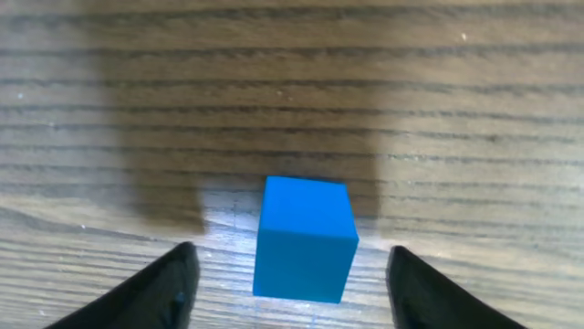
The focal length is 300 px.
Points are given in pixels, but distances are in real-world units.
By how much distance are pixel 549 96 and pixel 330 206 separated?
2.78 inches

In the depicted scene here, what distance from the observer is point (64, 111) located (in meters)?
0.088

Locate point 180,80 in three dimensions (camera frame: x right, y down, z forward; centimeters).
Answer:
(-3.1, -2.4, 8.4)

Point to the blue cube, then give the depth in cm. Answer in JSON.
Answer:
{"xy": [304, 239], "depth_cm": 7.6}

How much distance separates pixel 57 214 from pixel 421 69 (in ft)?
0.422

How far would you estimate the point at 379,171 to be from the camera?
96 millimetres

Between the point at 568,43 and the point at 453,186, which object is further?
the point at 453,186

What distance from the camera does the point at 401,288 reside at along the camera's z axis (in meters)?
0.074

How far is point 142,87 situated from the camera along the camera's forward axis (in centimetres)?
8.5

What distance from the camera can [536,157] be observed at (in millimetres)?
94

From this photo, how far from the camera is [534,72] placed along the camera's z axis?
0.082m

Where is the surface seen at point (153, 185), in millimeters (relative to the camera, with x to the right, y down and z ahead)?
(-46, 6, 99)

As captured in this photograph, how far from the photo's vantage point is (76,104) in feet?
0.286

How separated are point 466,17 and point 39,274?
0.173 meters

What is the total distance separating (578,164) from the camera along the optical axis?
95mm

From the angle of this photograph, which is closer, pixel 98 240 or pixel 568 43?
pixel 568 43

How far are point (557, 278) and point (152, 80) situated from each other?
16.4 cm
